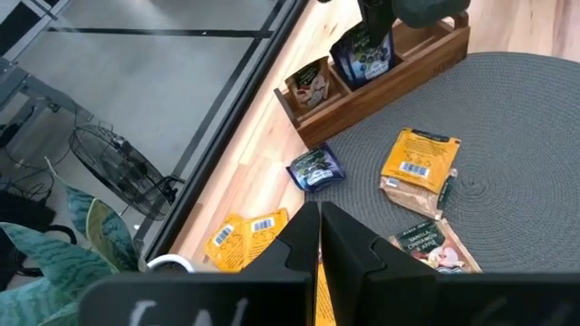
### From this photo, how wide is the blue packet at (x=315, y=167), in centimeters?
Close to 6.3 cm.

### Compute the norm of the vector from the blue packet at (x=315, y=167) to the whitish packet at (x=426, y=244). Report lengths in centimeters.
Roughly 15.0 cm.

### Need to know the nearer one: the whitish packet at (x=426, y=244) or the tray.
Looks like the whitish packet.

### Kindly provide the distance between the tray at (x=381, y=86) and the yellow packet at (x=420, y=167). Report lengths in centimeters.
About 11.2 cm apart.

